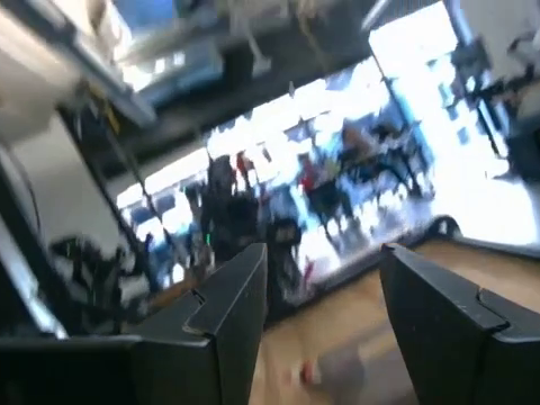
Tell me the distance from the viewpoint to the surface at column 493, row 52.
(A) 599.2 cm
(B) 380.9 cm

(B) 380.9 cm

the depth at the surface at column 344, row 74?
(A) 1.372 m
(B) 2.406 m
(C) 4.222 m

(C) 4.222 m

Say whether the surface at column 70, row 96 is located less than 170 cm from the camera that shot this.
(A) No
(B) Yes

(A) No

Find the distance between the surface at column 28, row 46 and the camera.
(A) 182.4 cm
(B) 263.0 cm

(B) 263.0 cm

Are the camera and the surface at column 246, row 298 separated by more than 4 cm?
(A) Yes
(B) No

(A) Yes

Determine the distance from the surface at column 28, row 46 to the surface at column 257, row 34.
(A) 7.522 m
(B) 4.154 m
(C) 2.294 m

(C) 2.294 m

